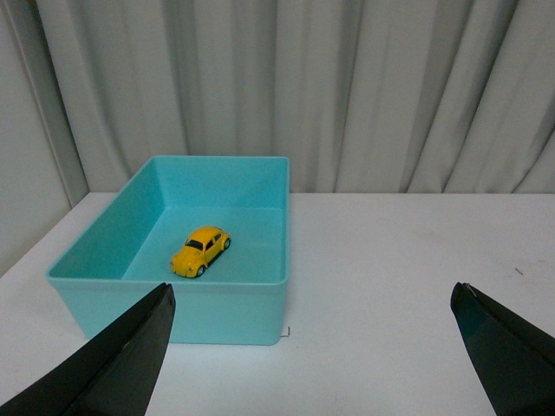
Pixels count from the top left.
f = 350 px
From the viewpoint of this photo, pixel 492,341 is 8.5 centimetres away.
Along the camera's viewing axis, pixel 29,104 is 53.5 centimetres out.
From pixel 324,21 to pixel 29,104 it is 46.9 centimetres.
